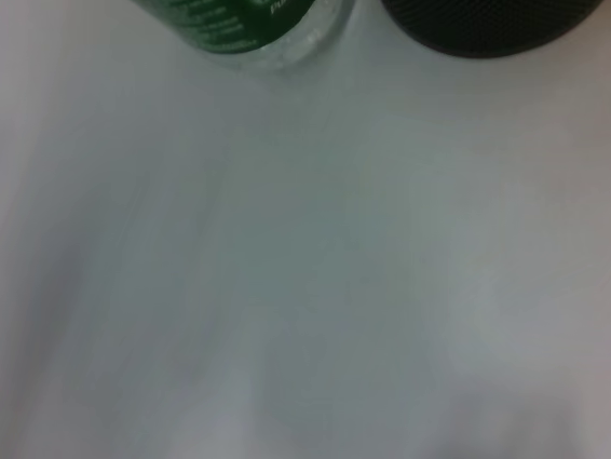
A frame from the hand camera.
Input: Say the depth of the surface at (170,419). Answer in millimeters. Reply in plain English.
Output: Estimated at 227 millimetres.
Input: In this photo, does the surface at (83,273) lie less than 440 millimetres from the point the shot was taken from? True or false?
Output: true
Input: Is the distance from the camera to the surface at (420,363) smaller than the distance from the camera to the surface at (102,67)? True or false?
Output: true
